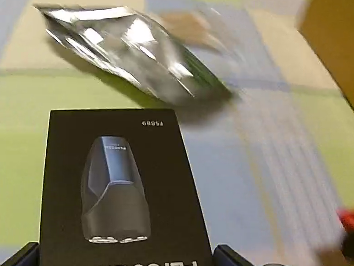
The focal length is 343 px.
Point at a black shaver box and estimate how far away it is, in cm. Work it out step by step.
Pixel: (120, 215)
Edges: (41, 223), (203, 221)
Apparent size = √((203 - 41)² + (223 - 221)²) = 162 px
True size ≈ 6.8 cm
Distance from the camera = focal length × true size / apparent size = 343 × 6.8 / 162 = 14.4 cm
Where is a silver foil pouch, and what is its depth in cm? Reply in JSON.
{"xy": [133, 55], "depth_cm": 27.4}
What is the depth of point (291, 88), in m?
0.320
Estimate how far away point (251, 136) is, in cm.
27.1
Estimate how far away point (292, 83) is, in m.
0.327
